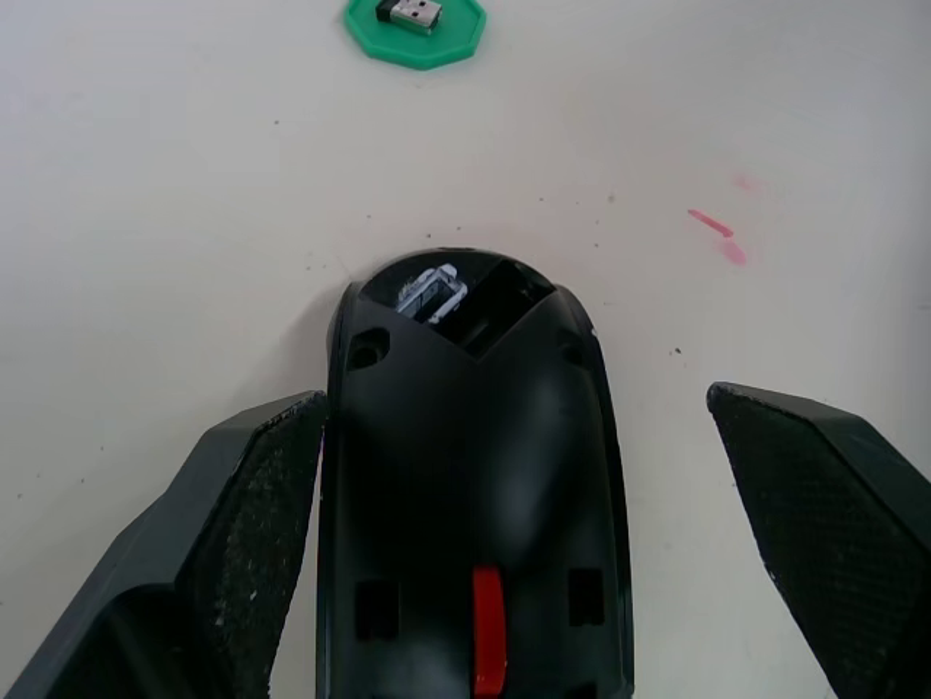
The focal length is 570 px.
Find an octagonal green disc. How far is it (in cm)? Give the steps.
Pixel: (454, 40)
Edge pixels: (352, 34), (480, 34)
Apparent size = 480 - 352 = 128 px
Actual size ≈ 4.3 cm
Depth = focal length * actual size / apparent size = 570 * 4.3 / 128 = 19.1 cm
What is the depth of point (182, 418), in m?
0.12
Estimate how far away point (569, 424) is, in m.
0.11
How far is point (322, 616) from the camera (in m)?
0.10
